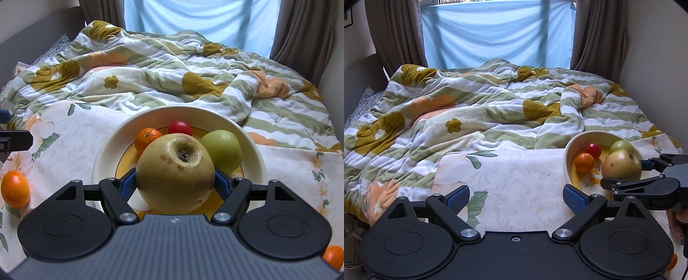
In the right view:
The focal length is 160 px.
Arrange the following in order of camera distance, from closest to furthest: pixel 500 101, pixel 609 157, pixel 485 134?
pixel 609 157
pixel 485 134
pixel 500 101

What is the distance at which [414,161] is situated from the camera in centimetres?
51.7

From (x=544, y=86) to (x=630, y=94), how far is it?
759 mm

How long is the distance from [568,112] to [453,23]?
1.18 meters

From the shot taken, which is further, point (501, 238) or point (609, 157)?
point (609, 157)

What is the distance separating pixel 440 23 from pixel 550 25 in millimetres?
910

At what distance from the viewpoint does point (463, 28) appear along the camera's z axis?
973 millimetres

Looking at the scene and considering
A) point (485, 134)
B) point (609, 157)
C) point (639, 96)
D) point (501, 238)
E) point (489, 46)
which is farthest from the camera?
point (489, 46)

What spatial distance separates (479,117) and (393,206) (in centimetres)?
58.2

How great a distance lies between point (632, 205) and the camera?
79 mm

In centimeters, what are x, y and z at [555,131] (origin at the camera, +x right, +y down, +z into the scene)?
(13.4, -6.3, 53.3)

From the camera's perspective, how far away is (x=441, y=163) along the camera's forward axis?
29.1cm

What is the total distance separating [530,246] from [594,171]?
25.9 cm

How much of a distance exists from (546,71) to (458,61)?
787 mm

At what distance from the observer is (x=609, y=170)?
218 millimetres

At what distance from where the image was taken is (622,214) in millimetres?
70

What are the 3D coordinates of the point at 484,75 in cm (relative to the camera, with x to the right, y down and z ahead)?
(-18.5, -43.3, 85.7)

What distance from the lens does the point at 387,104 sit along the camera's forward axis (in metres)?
0.65

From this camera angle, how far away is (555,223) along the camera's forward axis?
218mm

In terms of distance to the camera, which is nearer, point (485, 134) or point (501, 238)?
point (501, 238)

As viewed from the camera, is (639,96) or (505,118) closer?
(505,118)

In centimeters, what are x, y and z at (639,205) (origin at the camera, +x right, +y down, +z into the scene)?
(7.7, 3.4, 7.4)

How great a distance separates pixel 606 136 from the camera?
30.4 cm
